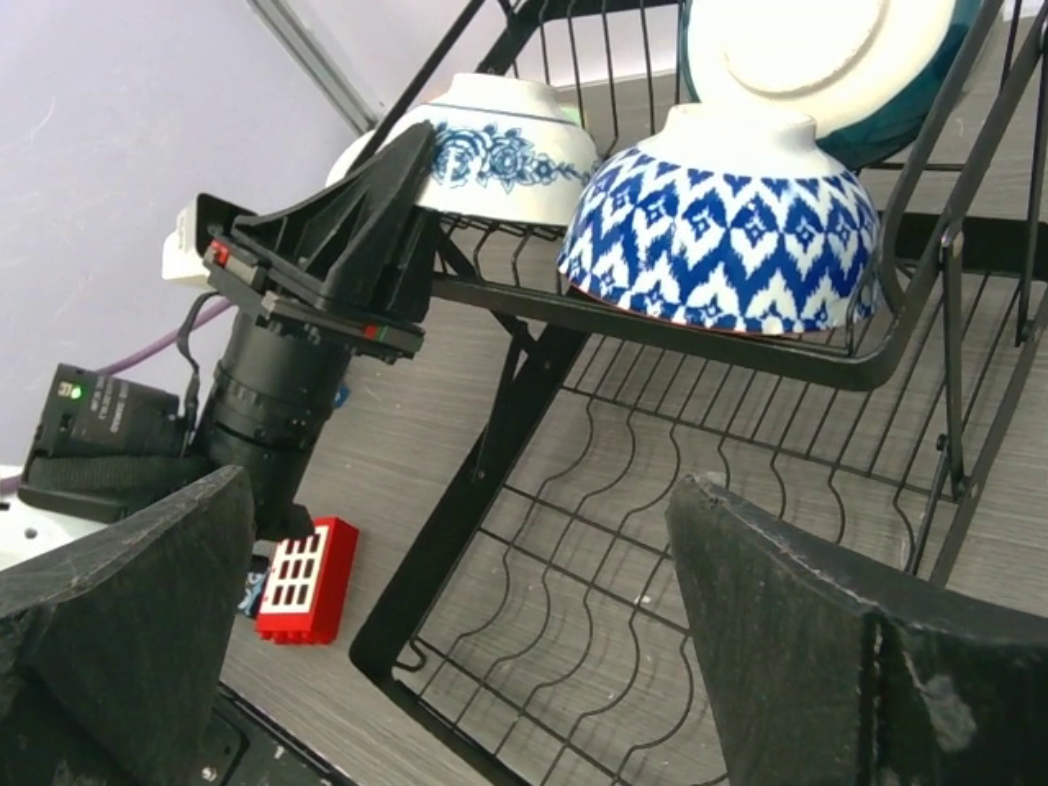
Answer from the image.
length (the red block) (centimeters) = 10.0
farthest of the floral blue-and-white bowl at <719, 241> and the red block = red block
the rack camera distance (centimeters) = 48.1
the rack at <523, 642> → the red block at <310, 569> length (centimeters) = 19.8
